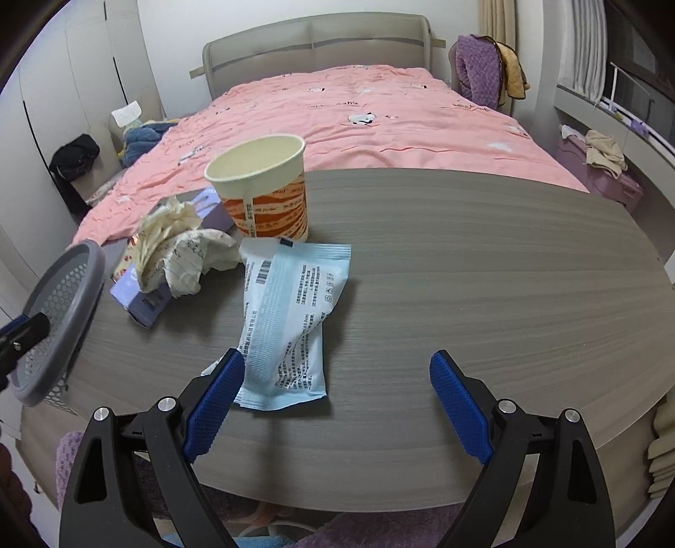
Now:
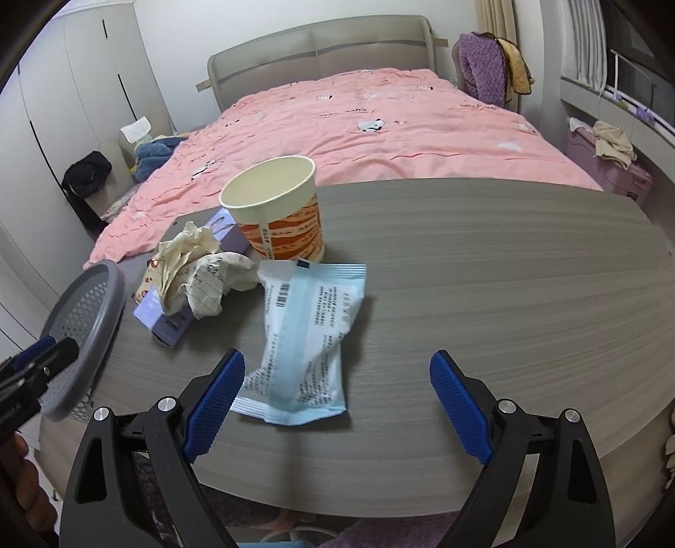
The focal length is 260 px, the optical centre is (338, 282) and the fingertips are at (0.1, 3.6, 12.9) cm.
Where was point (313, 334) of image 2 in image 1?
[294, 313]
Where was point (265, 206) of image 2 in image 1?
[251, 180]
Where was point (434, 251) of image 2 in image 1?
[423, 238]
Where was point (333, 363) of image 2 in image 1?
[314, 344]
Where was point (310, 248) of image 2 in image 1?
[294, 228]
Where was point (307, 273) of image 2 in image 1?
[290, 251]
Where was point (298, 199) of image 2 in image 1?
[285, 174]
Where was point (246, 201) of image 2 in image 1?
[231, 174]
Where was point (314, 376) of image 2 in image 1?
[293, 358]
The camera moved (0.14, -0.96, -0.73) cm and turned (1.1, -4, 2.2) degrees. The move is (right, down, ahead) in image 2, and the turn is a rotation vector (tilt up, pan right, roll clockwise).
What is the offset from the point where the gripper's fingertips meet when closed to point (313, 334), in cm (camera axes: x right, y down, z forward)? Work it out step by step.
Match in image 1: (294, 313)
Lens distortion: too large to triangulate
Depth by eye ≈ 14.5 cm
Right of the camera = (x − centre x) × depth ÷ focal length = (313 − 338) × 14.5 ÷ 260 = -1.4 cm
Down from the camera = (y − centre y) × depth ÷ focal length = (334 − 282) × 14.5 ÷ 260 = 2.9 cm
Offset = (right, down, depth) − fingertips = (-1.4, 2.9, 14.5) − (0.1, 3.6, 12.9) = (-1.5, -0.7, 1.6) cm
If I closed now, would that point be between the fingertips? no
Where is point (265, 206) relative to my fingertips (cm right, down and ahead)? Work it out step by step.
Match in image 1: (251, 180)
Lens distortion: too large to triangulate
Depth by eye ≈ 14.9 cm
Right of the camera ≈ -4.4 cm
Down from the camera ≈ -4.6 cm
Offset = (right, down, depth) − fingertips = (-4.4, -4.6, 14.9) − (0.1, 3.6, 12.9) = (-4.5, -8.2, 2.0) cm
If I closed now, would that point be between the fingertips? no
